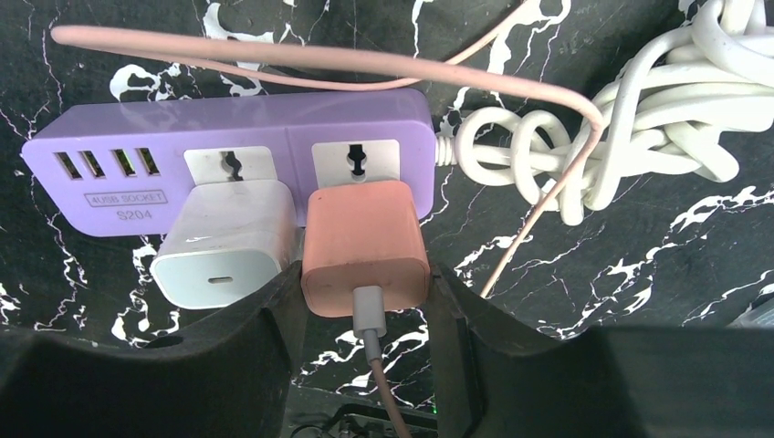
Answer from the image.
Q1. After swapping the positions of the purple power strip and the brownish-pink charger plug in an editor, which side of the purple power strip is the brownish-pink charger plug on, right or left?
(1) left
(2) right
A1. 1

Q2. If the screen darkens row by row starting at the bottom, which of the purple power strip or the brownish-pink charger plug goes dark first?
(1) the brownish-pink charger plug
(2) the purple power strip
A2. 1

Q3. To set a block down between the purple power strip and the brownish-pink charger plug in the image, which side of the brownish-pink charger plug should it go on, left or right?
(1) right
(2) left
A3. 2

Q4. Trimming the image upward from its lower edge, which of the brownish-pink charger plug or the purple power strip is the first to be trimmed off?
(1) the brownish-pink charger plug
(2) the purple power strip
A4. 1

